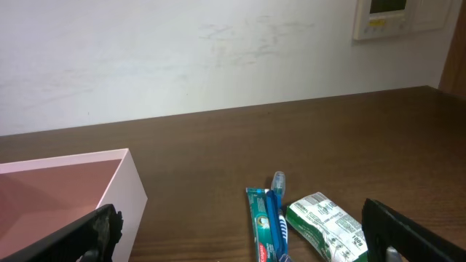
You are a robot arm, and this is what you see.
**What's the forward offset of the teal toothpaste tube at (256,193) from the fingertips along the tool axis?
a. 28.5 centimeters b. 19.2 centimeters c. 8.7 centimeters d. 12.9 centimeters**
b

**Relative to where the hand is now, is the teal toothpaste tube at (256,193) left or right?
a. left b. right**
b

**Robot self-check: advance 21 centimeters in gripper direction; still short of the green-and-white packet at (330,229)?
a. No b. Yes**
a

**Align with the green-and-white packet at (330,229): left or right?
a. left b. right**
b

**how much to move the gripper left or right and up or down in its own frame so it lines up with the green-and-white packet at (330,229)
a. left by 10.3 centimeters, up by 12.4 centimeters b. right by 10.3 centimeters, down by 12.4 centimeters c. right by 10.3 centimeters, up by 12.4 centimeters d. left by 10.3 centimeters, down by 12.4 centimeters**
b

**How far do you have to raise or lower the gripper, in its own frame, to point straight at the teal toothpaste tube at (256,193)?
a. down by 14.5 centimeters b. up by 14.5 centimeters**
a

